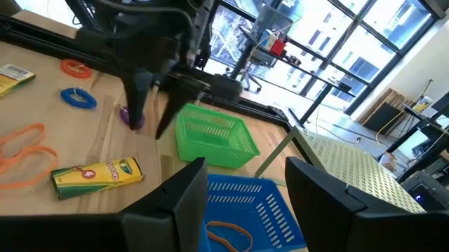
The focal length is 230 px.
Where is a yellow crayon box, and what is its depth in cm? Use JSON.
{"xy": [81, 179], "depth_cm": 26.9}
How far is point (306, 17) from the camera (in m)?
3.523
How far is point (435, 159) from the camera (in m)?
2.768
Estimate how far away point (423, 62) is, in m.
4.357
